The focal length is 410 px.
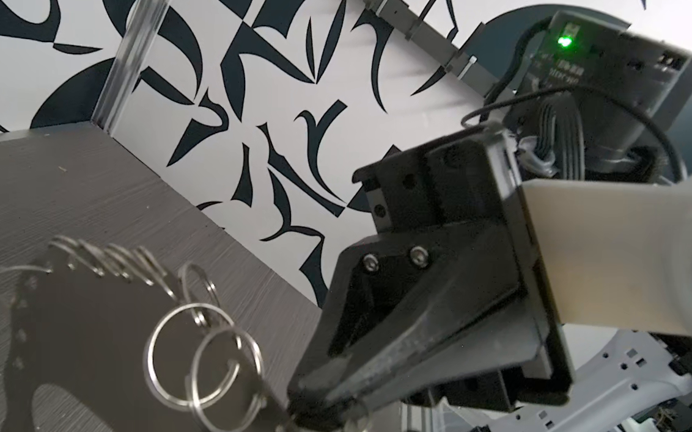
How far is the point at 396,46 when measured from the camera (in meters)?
0.678

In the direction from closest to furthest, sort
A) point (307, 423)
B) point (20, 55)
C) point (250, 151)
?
point (307, 423), point (20, 55), point (250, 151)

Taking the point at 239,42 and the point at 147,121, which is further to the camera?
the point at 147,121

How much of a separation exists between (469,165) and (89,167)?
2.152ft

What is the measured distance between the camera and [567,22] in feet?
0.619

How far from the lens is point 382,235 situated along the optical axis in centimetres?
17.1

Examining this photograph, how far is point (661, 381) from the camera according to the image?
416 millimetres

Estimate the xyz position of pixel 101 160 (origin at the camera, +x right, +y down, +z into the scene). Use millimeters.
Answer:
(-411, -87, 649)

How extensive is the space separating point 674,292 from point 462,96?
61.2 centimetres

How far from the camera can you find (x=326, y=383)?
105mm

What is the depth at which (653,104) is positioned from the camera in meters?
0.190

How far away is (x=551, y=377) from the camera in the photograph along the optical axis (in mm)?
163

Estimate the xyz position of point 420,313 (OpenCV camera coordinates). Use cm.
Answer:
(2.0, 2.6, 11.8)

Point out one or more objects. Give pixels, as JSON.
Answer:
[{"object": "keyring", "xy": [150, 359]}]

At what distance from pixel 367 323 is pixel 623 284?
0.262 feet

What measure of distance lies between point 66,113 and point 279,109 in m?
0.377

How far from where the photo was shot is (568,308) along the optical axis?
0.153 metres

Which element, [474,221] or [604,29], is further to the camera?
[604,29]
